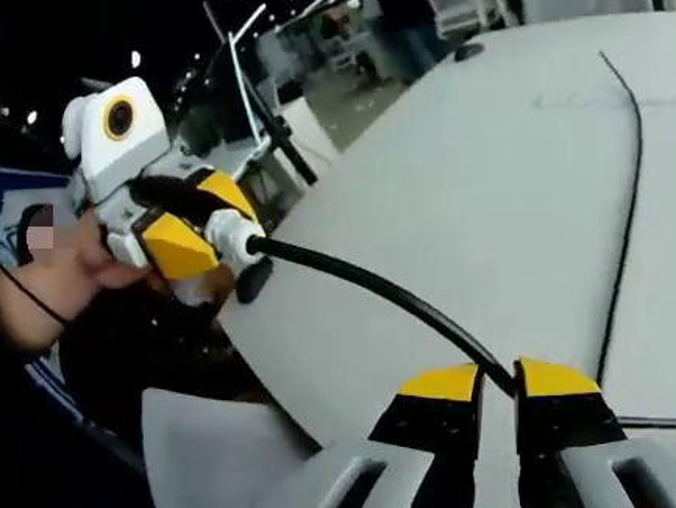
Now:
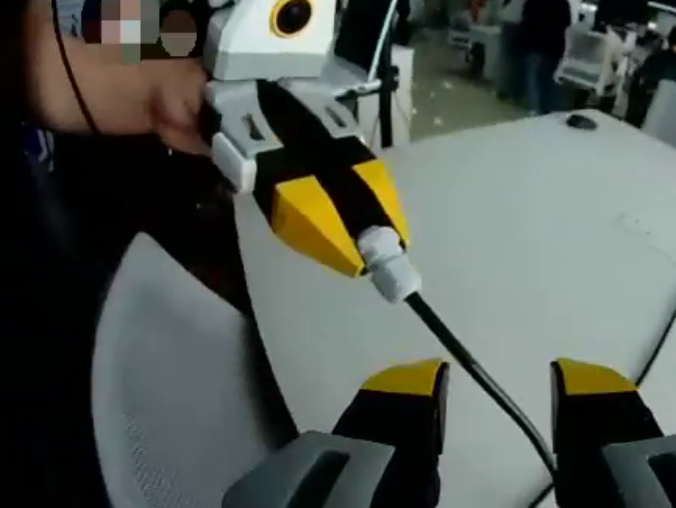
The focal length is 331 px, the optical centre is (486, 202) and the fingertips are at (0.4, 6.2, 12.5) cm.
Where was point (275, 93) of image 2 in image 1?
[140, 183]
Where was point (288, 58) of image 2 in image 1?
[136, 151]
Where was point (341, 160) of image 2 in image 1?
[189, 189]
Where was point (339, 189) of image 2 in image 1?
[186, 208]
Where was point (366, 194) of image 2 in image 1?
[207, 198]
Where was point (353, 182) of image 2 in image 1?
[197, 196]
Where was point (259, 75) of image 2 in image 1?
[124, 178]
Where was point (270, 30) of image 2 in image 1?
[111, 140]
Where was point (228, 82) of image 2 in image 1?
[105, 199]
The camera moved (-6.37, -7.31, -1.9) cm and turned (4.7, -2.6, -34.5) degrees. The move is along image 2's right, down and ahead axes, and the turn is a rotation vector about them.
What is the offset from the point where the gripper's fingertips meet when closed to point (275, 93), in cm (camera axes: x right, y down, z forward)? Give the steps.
Match in image 1: (140, 183)
Lens distortion: too large to triangulate
Estimated depth ≈ 15.1 cm
Right of the camera ≈ -11.9 cm
Down from the camera ≈ -6.2 cm
From the fingertips = (right, down, depth) − fingertips = (-11.9, -6.2, 15.1) − (0.4, 6.2, 12.5) = (-12.3, -12.4, 2.6) cm
Between the fingers? no
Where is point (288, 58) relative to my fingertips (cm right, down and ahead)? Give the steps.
Match in image 1: (136, 151)
Lens distortion: too large to triangulate
Estimated depth ≈ 15.3 cm
Right of the camera ≈ -11.5 cm
Down from the camera ≈ -8.4 cm
From the fingertips = (right, down, depth) − fingertips = (-11.5, -8.4, 15.3) − (0.4, 6.2, 12.5) = (-11.9, -14.6, 2.8) cm
Between the fingers? no
